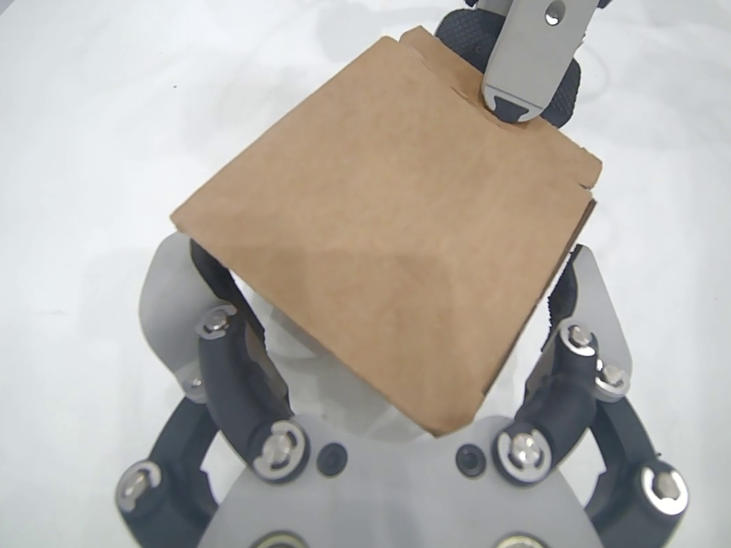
How much jaw opening does the cardboard at <408, 224> require? -> My estimate is 88 mm.
How far does the cardboard at <408, 224> lie from the point of view of this shot? -> 89 mm, roughly.
